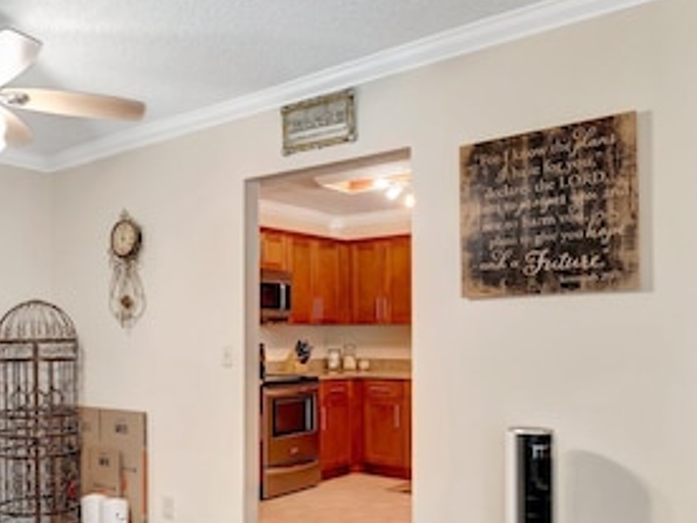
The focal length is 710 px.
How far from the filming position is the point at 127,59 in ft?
10.5

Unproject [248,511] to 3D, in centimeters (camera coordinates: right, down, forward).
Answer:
(-56, 138, 375)

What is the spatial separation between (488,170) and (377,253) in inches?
170

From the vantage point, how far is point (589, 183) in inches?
117

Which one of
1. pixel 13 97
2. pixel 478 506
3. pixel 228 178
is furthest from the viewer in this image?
pixel 228 178

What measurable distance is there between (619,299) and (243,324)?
185 centimetres

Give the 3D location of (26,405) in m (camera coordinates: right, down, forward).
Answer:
(-2.17, 0.96, 4.36)

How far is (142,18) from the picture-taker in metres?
2.83

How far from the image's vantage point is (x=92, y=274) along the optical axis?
4531mm

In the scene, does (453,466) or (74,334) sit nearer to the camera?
(453,466)

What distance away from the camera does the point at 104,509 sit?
13.1 feet

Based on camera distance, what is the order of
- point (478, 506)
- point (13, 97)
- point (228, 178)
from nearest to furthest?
point (13, 97) < point (478, 506) < point (228, 178)

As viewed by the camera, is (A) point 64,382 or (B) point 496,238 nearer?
(B) point 496,238

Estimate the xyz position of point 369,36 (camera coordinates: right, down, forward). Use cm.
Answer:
(5, -94, 324)

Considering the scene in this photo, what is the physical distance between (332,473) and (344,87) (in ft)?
13.7

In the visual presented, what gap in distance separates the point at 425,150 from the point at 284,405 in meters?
3.18

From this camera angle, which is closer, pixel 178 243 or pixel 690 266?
pixel 690 266

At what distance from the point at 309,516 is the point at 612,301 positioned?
311 cm

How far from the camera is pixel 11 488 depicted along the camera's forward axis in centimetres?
426

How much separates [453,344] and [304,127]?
4.42 ft

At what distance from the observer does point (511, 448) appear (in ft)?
9.12

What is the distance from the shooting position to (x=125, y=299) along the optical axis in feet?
14.2

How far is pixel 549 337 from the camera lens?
9.83 ft
